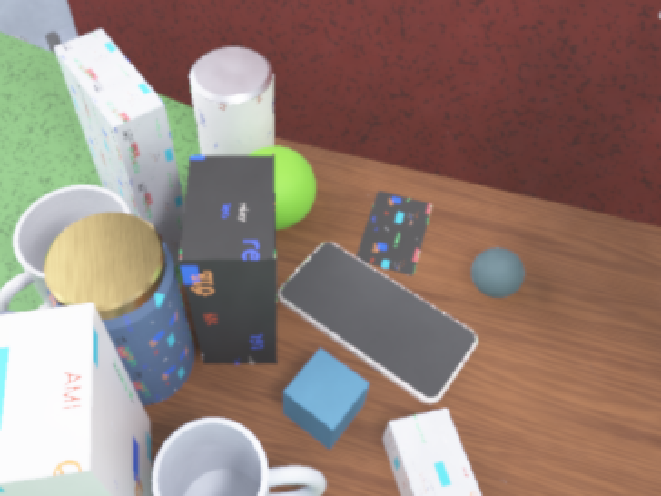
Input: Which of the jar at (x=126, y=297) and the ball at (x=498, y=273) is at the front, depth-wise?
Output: The jar
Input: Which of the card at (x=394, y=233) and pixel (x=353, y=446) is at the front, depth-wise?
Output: Pixel (x=353, y=446)
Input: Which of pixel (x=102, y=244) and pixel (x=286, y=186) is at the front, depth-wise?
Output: Pixel (x=102, y=244)
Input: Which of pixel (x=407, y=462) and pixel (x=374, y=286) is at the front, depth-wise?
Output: Pixel (x=407, y=462)
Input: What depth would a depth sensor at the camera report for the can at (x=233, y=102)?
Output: 540 mm
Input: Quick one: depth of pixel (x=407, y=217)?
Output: 615 mm
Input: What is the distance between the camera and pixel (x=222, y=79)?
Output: 551 mm
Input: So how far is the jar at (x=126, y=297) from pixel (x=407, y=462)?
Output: 221 mm
